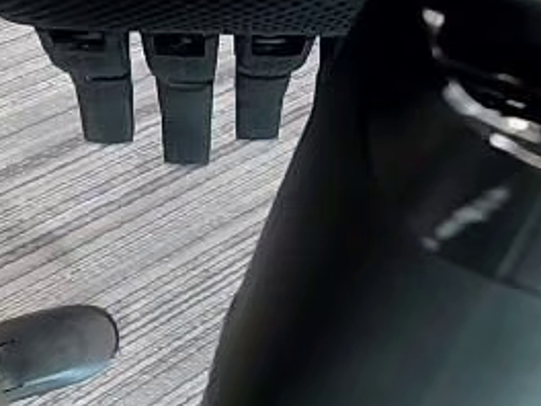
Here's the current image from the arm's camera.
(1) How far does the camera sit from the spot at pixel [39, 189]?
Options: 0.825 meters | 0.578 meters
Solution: 0.578 meters
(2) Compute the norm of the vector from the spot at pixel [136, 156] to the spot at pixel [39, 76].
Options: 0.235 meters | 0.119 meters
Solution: 0.119 meters
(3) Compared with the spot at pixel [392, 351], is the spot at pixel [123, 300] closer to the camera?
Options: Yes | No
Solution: No
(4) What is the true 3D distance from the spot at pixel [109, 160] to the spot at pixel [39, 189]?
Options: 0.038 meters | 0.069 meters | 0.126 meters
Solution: 0.069 meters
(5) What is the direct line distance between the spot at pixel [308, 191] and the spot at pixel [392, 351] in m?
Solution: 0.017 meters
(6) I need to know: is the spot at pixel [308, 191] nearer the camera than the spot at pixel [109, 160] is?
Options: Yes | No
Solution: Yes
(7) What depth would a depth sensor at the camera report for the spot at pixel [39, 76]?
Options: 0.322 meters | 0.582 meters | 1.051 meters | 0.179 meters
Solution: 0.582 meters
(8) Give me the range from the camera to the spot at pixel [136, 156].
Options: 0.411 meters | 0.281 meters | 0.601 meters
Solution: 0.601 meters
